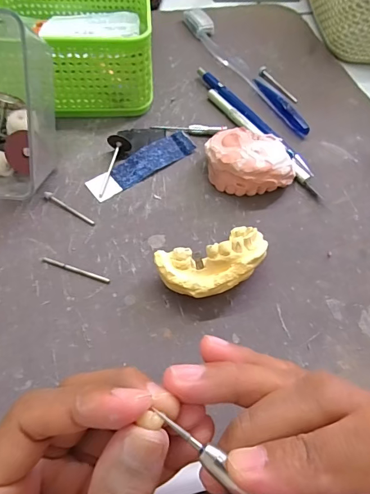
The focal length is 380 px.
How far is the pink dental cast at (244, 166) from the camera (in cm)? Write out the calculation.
Edges: (207, 162), (292, 162)
Physical size across the view ≈ 6.0 cm
Size in pixels = 292 - 207 = 85 px
Depth = focal length · physical size / size in pixels = 380 · 6.0 / 85 = 26.8 cm
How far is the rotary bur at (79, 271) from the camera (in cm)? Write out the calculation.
Edges: (41, 259), (110, 282)
Physical size across the view ≈ 4.4 cm
Size in pixels = √((110 - 41)² + (282 - 259)²) = 73 px
Depth = focal length · physical size / size in pixels = 380 · 4.4 / 73 = 22.9 cm
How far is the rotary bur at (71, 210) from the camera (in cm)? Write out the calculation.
Edges: (43, 193), (95, 223)
Physical size across the view ≈ 3.9 cm
Size in pixels = √((95 - 43)² + (223 - 193)²) = 60 px
Depth = focal length · physical size / size in pixels = 380 · 3.9 / 60 = 24.7 cm
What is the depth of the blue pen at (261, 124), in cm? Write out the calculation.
Edges: (198, 68), (311, 176)
Physical size across the view ≈ 12.6 cm
Size in pixels = √((311 - 198)² + (176 - 68)²) = 156 px
Depth = focal length · physical size / size in pixels = 380 · 12.6 / 156 = 30.7 cm
